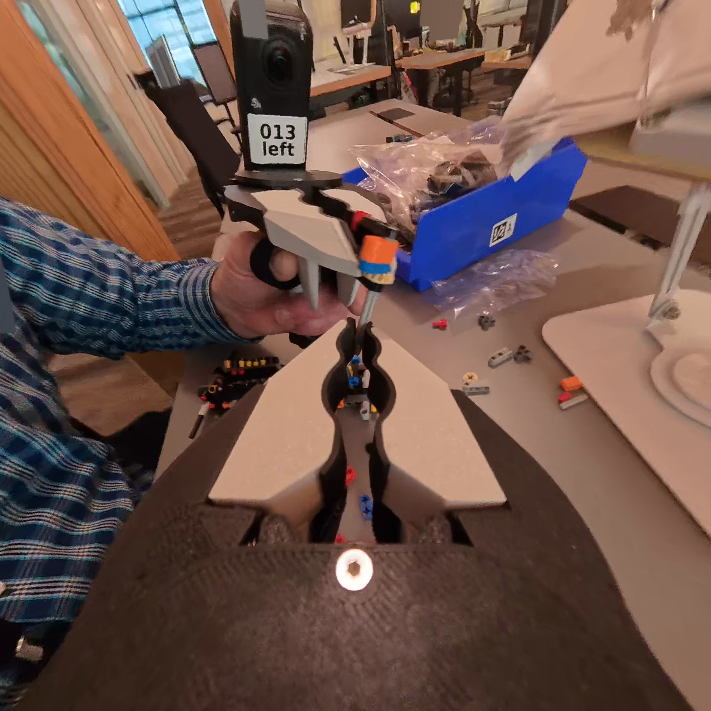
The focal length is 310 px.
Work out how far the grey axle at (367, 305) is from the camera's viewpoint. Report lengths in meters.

~0.131 m.

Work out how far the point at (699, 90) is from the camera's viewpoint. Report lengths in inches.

~5.5 in.

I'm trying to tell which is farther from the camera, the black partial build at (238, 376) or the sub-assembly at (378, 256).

The black partial build.

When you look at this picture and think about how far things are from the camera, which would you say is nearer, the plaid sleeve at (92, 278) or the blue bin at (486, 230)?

The plaid sleeve.

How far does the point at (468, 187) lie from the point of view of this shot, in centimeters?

~34.8 cm.

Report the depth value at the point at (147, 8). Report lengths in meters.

~4.469 m.

